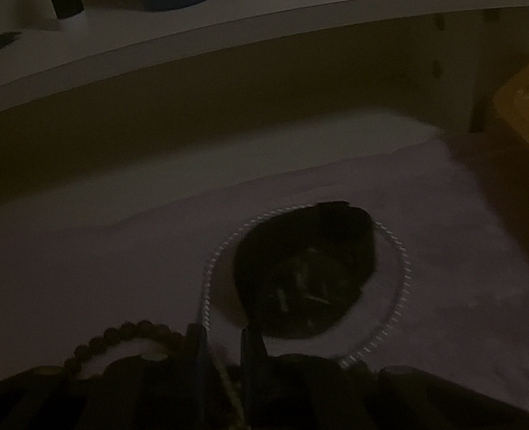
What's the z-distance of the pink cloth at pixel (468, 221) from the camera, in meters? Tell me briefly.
The pink cloth at pixel (468, 221) sits about 0.215 metres away.
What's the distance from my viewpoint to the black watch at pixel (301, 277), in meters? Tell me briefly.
I'd say 0.175 metres.
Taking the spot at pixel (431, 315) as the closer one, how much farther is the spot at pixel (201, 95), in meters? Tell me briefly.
0.127 metres, approximately.
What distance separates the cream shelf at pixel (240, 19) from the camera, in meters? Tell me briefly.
Close to 0.197 metres.
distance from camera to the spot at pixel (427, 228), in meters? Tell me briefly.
Approximately 0.216 metres.
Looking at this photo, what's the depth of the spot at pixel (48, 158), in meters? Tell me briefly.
The camera is 0.310 metres from the spot at pixel (48, 158).
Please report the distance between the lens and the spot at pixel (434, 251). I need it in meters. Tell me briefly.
Estimated at 0.205 metres.
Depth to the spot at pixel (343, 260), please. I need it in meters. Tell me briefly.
About 0.179 metres from the camera.
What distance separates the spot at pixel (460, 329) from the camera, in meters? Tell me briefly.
It's 0.174 metres away.
